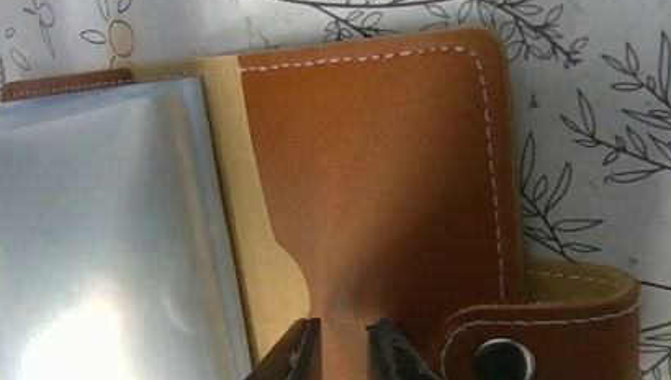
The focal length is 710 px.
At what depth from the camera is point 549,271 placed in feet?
0.410

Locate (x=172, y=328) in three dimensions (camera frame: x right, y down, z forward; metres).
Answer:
(-0.038, 0.033, 0.165)

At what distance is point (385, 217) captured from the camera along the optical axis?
13.8cm

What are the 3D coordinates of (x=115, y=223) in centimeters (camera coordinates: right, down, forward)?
(-5.0, 0.8, 16.2)

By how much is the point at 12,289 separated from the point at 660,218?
142 millimetres

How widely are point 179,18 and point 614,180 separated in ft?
0.342

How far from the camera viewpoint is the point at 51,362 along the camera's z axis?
0.170 m

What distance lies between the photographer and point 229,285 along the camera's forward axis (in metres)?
0.170

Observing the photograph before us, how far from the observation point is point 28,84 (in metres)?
0.206

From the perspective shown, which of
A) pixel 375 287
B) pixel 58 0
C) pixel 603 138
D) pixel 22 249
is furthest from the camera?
pixel 58 0

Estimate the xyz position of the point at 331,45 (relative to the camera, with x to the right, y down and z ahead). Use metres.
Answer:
(-0.001, -0.027, 0.137)

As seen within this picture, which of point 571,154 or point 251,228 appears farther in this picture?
point 251,228

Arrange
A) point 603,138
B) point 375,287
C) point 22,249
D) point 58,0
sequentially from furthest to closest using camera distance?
1. point 58,0
2. point 22,249
3. point 375,287
4. point 603,138

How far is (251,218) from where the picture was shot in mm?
162

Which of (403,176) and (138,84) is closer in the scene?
(403,176)

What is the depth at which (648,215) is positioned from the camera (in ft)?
0.376

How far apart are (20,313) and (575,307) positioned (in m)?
0.129

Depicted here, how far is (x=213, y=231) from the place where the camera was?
0.167m

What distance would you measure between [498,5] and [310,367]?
7.0cm

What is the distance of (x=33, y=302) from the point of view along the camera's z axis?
0.168m

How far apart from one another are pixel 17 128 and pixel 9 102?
47 millimetres

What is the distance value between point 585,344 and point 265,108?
0.260ft

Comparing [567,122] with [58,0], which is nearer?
[567,122]
